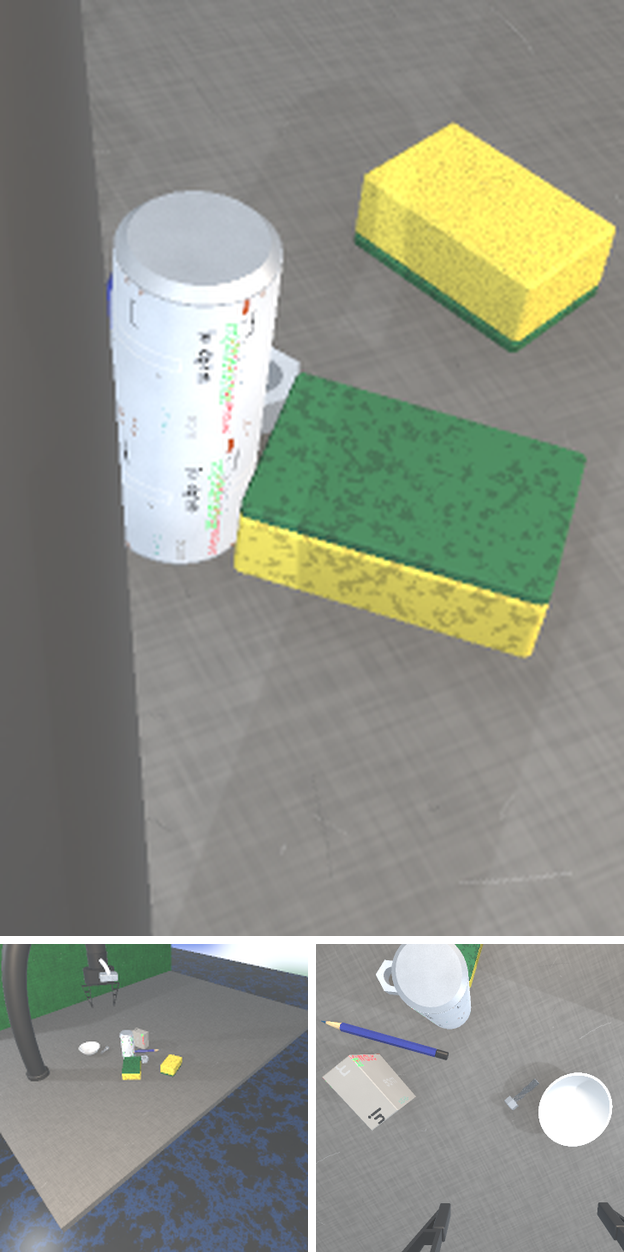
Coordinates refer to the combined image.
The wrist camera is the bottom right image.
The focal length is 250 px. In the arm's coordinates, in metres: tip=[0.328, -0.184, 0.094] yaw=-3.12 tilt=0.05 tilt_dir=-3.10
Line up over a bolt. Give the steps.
Bolt: at (520, 1095)
Where the gripper would land: (496, 1119)
Error right in the picture ≈ 0.030 m
Error up in the picture ≈ 0.035 m
Picture right, in the arm's axes = (cos(yaw), sin(yaw)) = (cos(-3.12), sin(-3.12)) = (-1.000, -0.022)
Picture up, in the arm's axes = (-sin(yaw), cos(yaw)) = (0.022, -1.000)
Move = error right * picture right + error up * picture up = 0.030 * (-1.000, -0.022) + 0.035 * (0.022, -1.000) = (-0.029, -0.036) m
New position = tip + move = (0.328, -0.184) + (-0.029, -0.036) = (0.299, -0.220) m
Length of the move = sqrt((-0.029)^2 + (-0.036)^2) = 0.046 m
Lined up already (within 0.02 m)? 0.046 >= 0.02, so no
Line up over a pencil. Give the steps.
Pencil: at (389, 1040)
Where the gripper would land: (496, 1119)
Error right in the picture ≈ -0.130 m
Error up in the picture ≈ 0.101 m
Picture right, in the arm's axes = (cos(yaw), sin(yaw)) = (cos(-3.12), sin(-3.12)) = (-1.000, -0.022)
Picture up, in the arm's axes = (-sin(yaw), cos(yaw)) = (0.022, -1.000)
Move = error right * picture right + error up * picture up = -0.130 * (-1.000, -0.022) + 0.101 * (0.022, -1.000) = (0.132, -0.098) m
New position = tip + move = (0.328, -0.184) + (0.132, -0.098) = (0.460, -0.282) m
Length of the move = sqrt(0.132^2 + (-0.098)^2) = 0.164 m
Lined up already (within 0.02 m)? 0.164 >= 0.02, so no
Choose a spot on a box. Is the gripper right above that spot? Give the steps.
Box: at (369, 1088)
Where the gripper would land: (496, 1119)
Error right in the picture ≈ -0.129 m
Error up in the picture ≈ 0.054 m
Picture right, in the arm's axes = (cos(yaw), sin(yaw)) = (cos(-3.12), sin(-3.12)) = (-1.000, -0.022)
Picture up, in the arm's axes = (-sin(yaw), cos(yaw)) = (0.022, -1.000)
Move = error right * picture right + error up * picture up = -0.129 * (-1.000, -0.022) + 0.054 * (0.022, -1.000) = (0.130, -0.051) m
New position = tip + move = (0.328, -0.184) + (0.130, -0.051) = (0.458, -0.235) m
Length of the move = sqrt(0.130^2 + (-0.051)^2) = 0.140 m
Lined up (within 0.02 m)? 0.140 >= 0.02, so no
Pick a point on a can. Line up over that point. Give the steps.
Can: at (433, 982)
Where the gripper would land: (496, 1119)
Error right in the picture ≈ -0.057 m
Error up in the picture ≈ 0.136 m
Picture right, in the arm's axes = (cos(yaw), sin(yaw)) = (cos(-3.12), sin(-3.12)) = (-1.000, -0.022)
Picture up, in the arm's axes = (-sin(yaw), cos(yaw)) = (0.022, -1.000)
Move = error right * picture right + error up * picture up = -0.057 * (-1.000, -0.022) + 0.136 * (0.022, -1.000) = (0.060, -0.135) m
New position = tip + move = (0.328, -0.184) + (0.060, -0.135) = (0.388, -0.319) m
Length of the move = sqrt(0.060^2 + (-0.135)^2) = 0.148 m
Lined up already (within 0.02 m)? 0.148 >= 0.02, so no
